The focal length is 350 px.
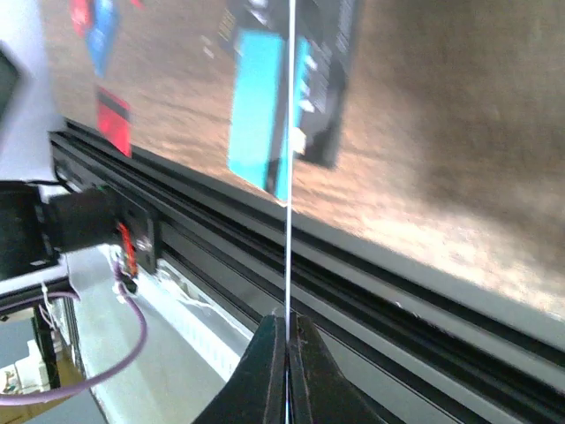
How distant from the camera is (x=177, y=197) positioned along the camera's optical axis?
12.20 inches

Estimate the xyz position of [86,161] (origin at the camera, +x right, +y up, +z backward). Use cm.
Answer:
(-25.9, 6.8, -45.5)

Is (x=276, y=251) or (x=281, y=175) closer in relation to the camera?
(x=281, y=175)

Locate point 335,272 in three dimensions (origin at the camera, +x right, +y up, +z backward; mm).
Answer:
(31, -34, -193)

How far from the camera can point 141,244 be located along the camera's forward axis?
13.55 inches

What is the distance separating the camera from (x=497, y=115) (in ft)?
0.385

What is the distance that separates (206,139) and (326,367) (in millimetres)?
207

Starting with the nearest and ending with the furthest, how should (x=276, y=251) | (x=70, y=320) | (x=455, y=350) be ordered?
1. (x=455, y=350)
2. (x=276, y=251)
3. (x=70, y=320)

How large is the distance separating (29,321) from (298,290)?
125.1 centimetres

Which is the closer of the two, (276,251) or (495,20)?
(495,20)

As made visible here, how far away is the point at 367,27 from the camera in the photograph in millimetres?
144

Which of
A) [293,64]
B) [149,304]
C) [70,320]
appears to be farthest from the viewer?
[70,320]

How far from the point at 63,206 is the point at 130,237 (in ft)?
0.228

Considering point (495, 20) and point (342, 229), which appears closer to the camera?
point (495, 20)

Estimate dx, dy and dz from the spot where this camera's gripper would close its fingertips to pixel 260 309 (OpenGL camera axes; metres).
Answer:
(-0.015, -0.032, -0.140)

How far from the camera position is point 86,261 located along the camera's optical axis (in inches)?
22.04

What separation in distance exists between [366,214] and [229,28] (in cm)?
13.9

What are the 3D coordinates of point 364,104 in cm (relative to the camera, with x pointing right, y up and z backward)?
(3.7, 4.8, -15.3)

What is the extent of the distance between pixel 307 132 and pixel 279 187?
0.126 ft

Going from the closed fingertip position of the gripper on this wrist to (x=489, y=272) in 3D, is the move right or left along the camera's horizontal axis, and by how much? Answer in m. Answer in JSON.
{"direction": "right", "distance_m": 0.077}

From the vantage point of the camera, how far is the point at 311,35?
0.541 feet

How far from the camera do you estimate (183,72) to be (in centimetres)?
25.0

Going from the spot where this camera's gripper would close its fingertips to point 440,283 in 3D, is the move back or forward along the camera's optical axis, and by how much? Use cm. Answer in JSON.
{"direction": "forward", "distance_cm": 5.0}

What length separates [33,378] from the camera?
1.099 metres

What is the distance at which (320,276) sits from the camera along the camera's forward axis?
0.667 ft

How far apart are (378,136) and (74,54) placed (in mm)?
419

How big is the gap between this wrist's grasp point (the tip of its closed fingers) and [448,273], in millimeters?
82
